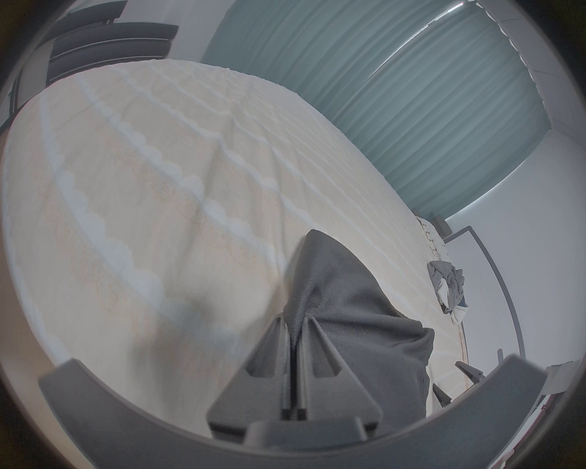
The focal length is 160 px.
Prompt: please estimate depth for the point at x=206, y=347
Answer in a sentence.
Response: The image puts the point at x=206, y=347 at a depth of 7.2 cm.

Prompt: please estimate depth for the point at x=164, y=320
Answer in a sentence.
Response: The image puts the point at x=164, y=320 at a depth of 6.6 cm.

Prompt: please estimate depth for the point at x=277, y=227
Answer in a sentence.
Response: The image puts the point at x=277, y=227 at a depth of 15.5 cm.

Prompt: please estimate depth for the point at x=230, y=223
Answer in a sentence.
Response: The image puts the point at x=230, y=223 at a depth of 12.6 cm.

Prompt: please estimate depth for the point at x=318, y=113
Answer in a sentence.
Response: The image puts the point at x=318, y=113 at a depth of 88.6 cm.

